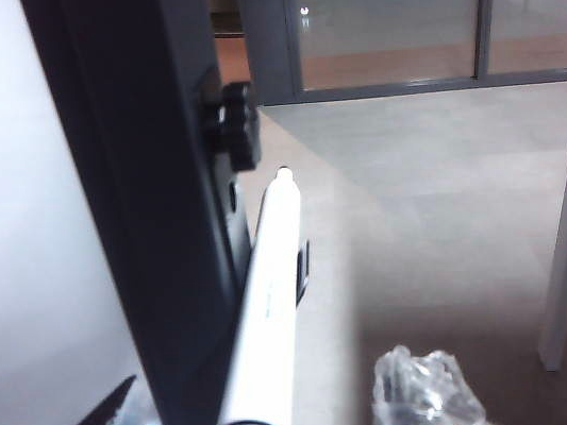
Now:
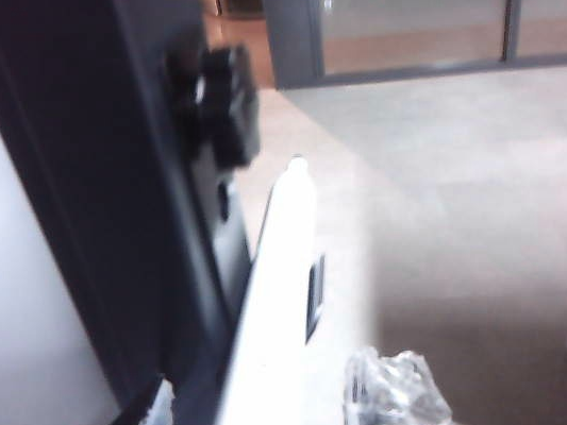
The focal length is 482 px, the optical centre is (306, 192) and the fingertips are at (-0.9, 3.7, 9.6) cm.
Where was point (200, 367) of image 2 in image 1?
[219, 323]
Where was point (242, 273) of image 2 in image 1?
[245, 256]
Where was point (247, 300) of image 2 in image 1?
[250, 277]
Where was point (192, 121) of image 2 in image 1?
[215, 136]
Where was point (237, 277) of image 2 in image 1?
[243, 258]
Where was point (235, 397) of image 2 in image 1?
[247, 349]
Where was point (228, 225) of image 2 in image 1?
[236, 216]
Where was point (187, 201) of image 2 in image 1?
[211, 193]
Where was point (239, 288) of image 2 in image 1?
[244, 267]
